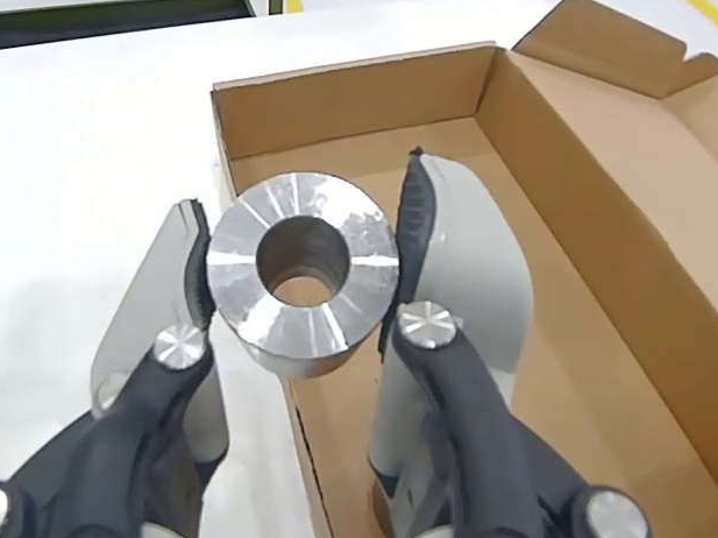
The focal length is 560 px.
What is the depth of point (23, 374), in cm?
30.3
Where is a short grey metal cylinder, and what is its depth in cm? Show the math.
Pixel: (333, 211)
Endpoints: (236, 334), (370, 200)
Apparent span = sqrt((370 - 236)^2 + (334 - 200)^2) = 190 px
Actual span: about 3.8 cm
Distance = focal length * actual span / apparent span = 560 * 3.8 / 190 = 11.2 cm
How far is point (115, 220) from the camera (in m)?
0.373
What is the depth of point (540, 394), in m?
0.303
